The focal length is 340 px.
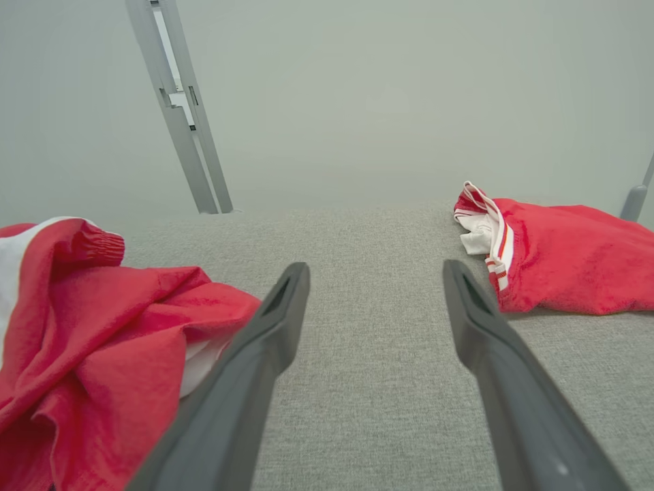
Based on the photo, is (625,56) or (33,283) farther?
(625,56)

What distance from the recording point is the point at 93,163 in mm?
750

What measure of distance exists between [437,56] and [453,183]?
25.9 cm

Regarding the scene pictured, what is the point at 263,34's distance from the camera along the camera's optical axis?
0.609 metres

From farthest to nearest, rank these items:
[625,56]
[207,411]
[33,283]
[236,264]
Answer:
[625,56] > [236,264] > [33,283] > [207,411]

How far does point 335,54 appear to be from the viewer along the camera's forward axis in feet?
2.027

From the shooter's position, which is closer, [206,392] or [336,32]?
[206,392]

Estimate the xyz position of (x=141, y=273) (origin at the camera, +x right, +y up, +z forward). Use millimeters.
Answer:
(-120, -19, 230)

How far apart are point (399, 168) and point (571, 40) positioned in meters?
0.397

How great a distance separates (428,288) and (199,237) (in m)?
0.267

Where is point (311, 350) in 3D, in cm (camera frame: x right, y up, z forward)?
(-1.1, -7.4, 23.8)

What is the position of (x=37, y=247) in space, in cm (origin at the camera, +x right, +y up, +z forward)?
(-16.9, -0.1, 20.9)

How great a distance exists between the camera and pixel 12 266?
0.210m

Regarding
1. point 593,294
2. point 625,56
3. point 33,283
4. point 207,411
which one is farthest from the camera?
point 625,56

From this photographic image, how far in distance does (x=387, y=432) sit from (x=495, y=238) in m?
0.180

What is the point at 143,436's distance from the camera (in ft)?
0.538

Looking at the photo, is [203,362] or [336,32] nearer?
[203,362]

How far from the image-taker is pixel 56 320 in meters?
0.205

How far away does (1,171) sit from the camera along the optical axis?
30.21 inches

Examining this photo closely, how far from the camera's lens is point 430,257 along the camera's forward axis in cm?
31.8

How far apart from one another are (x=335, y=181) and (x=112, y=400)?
62.5 cm

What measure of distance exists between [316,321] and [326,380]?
2.04 inches

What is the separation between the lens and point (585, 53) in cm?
57.5
